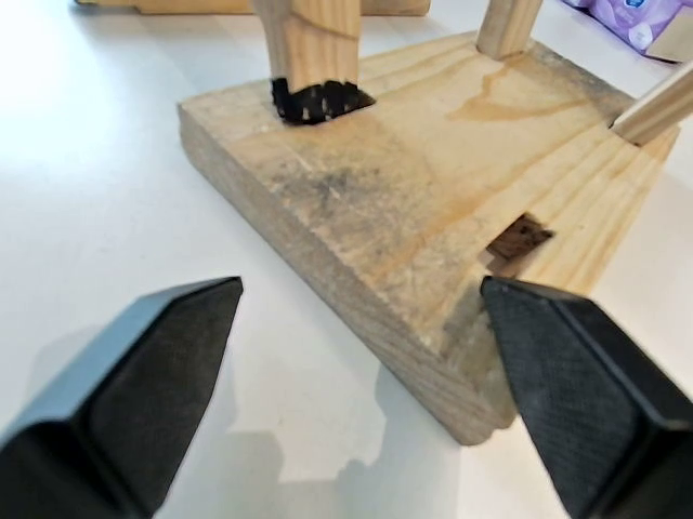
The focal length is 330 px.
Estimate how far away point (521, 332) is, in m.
0.077
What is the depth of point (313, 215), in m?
0.108
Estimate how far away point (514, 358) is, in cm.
8.0
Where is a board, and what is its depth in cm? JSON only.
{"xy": [388, 200], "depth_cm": 11.7}
